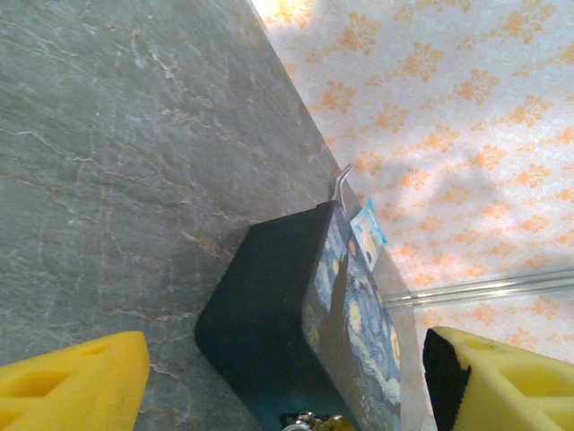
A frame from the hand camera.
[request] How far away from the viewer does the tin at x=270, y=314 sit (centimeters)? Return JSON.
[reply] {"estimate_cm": 18.4}
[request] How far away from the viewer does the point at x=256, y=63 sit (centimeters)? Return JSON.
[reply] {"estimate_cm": 38.6}
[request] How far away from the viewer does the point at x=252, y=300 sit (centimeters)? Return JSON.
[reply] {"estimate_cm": 20.2}
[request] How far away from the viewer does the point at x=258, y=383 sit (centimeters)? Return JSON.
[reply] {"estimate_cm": 20.9}
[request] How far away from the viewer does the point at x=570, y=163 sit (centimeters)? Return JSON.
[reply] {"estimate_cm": 58.3}
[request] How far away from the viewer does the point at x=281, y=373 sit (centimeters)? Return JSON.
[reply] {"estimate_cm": 19.4}
